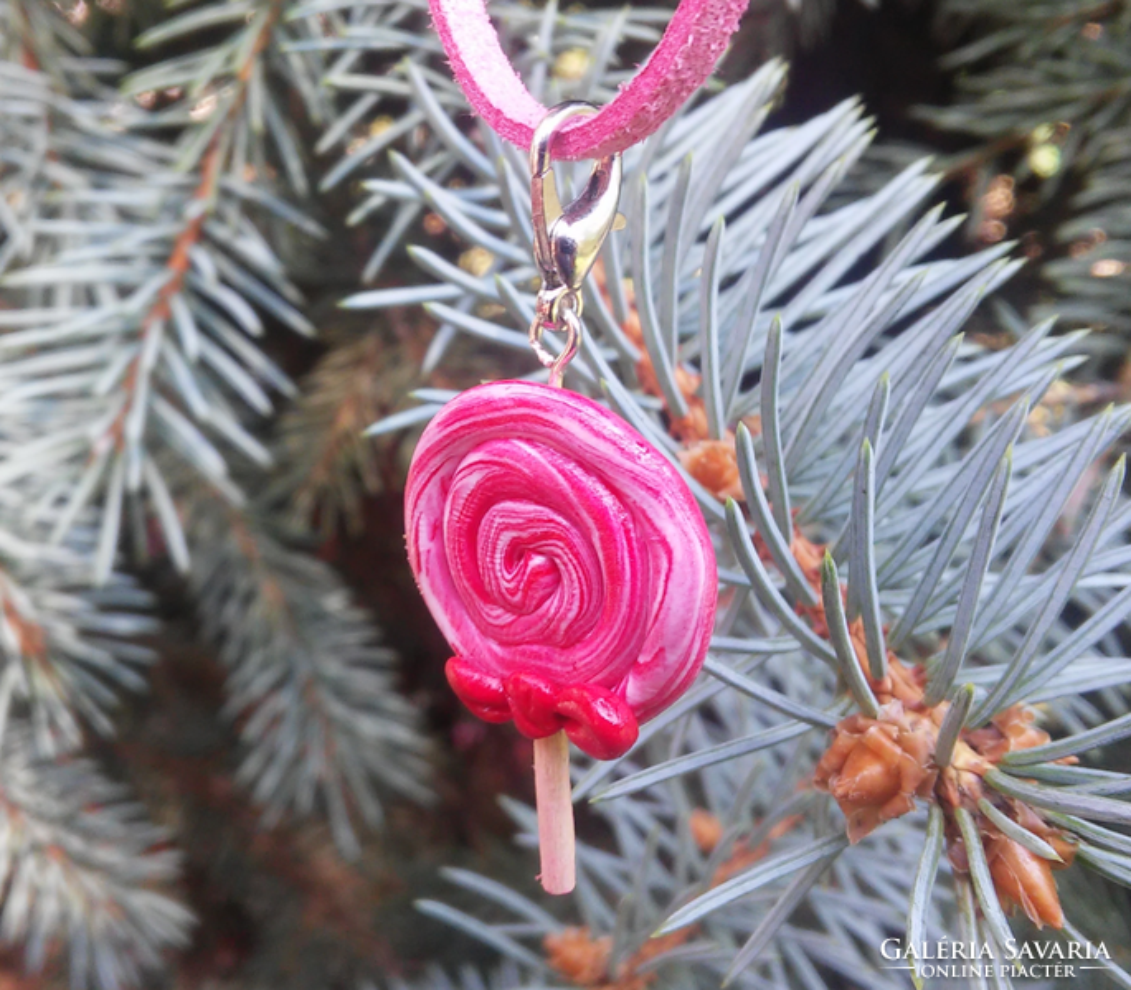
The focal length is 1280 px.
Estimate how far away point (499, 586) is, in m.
0.077
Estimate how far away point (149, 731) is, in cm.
15.8
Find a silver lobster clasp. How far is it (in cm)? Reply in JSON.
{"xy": [570, 221], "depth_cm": 7.9}
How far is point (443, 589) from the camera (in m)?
0.080
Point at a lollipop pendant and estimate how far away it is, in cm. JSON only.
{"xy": [557, 533], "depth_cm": 7.5}
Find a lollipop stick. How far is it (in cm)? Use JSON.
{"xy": [553, 812], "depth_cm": 7.7}
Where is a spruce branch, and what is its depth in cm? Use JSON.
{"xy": [302, 678], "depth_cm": 14.7}
